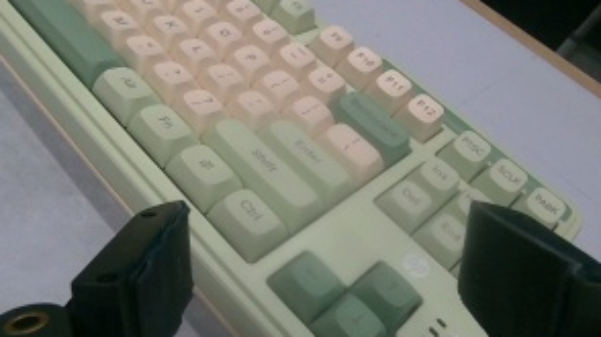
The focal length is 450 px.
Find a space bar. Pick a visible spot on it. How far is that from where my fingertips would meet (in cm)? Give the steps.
Where the fingertips would meet: at (326, 244), depth: about 11.2 cm
Space bar: at (52, 17), depth: about 17.7 cm
Forward = object depth - fingertip depth = 17.7 - 11.2 = 6.5 cm
Right of the fingertips: about -10.5 cm
Down from the fingertips: about -8.7 cm
Straight-line distance = sqrt(forward^2 + right^2 + down^2) = sqrt(6.5^2 + (-10.5)^2 + (-8.7)^2) = 15.1 cm
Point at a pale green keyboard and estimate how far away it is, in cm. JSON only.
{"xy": [217, 99], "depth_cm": 17.9}
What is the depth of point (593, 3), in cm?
133.2
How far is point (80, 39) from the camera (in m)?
0.173
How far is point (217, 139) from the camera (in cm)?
16.2
